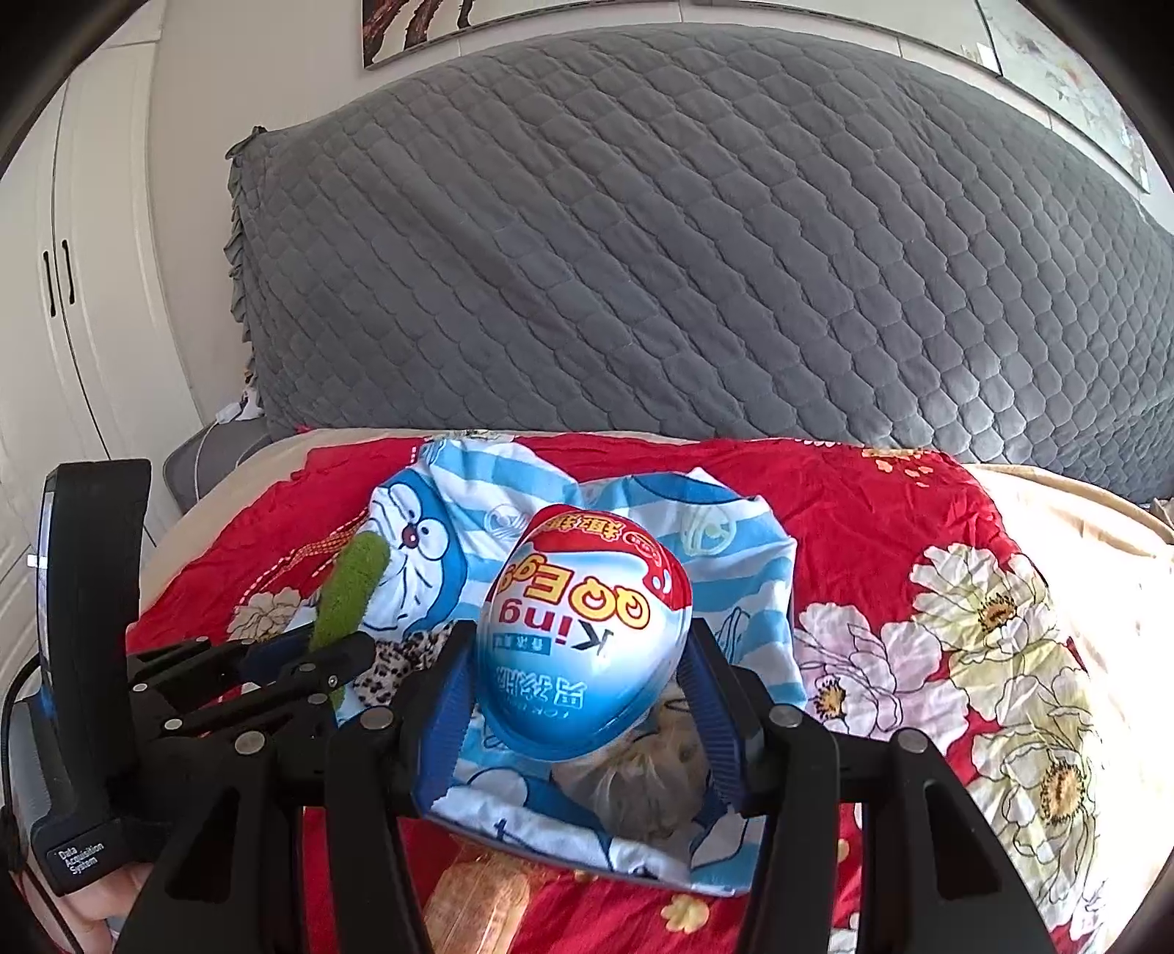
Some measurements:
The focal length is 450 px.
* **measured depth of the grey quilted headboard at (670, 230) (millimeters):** 428
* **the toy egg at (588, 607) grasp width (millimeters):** 45
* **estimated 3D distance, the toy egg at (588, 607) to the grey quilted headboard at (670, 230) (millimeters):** 487
